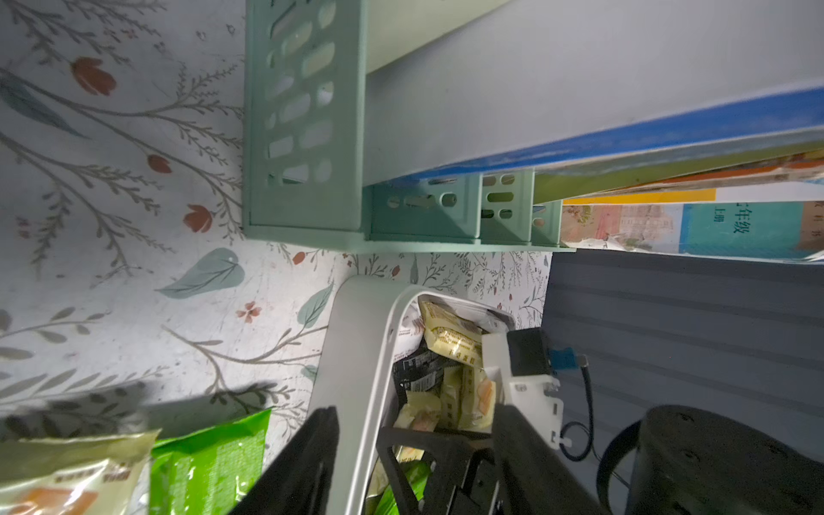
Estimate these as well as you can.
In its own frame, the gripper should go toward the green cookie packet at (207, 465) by 92 mm left and 50 mm down.
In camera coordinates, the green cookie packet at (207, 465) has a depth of 130 mm.
